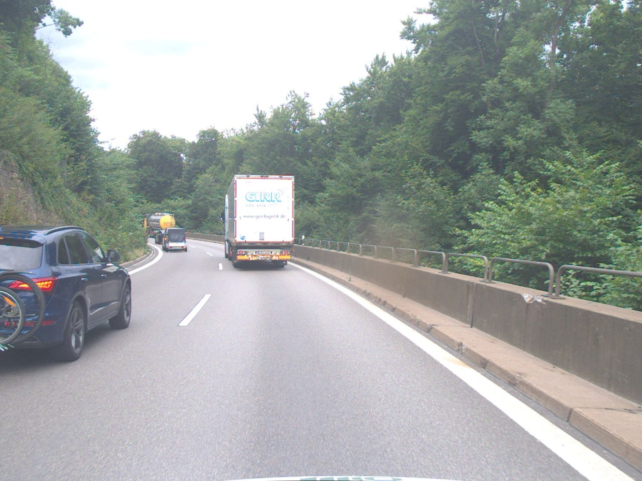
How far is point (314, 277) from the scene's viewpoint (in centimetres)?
2307

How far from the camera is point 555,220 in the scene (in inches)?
743

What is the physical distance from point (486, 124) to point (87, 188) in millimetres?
18669

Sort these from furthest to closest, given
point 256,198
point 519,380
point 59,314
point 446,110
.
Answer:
1. point 446,110
2. point 256,198
3. point 59,314
4. point 519,380

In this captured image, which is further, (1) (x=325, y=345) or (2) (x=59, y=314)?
(1) (x=325, y=345)

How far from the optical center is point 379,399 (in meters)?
6.14

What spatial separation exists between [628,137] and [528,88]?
4633 millimetres

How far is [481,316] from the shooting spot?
10.2 meters

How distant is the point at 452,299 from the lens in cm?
1170

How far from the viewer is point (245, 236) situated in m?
26.8

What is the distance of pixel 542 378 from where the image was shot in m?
6.46

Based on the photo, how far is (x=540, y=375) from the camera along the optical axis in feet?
21.9

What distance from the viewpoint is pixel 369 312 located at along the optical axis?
12953 mm

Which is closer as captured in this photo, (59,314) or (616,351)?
(616,351)

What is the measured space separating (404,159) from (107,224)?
56.1 feet

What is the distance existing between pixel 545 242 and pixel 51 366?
57.9 feet

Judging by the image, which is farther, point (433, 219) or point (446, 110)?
point (446, 110)

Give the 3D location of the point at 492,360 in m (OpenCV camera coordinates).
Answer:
(2.00, 1.34, 7.60)

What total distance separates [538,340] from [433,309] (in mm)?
4649

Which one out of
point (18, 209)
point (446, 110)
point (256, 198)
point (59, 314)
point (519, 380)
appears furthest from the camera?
point (446, 110)

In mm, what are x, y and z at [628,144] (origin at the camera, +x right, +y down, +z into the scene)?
(13118, -3908, 27712)

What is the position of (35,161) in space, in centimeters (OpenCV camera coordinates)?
(-955, -252, 2158)

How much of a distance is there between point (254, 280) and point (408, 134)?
24.5m
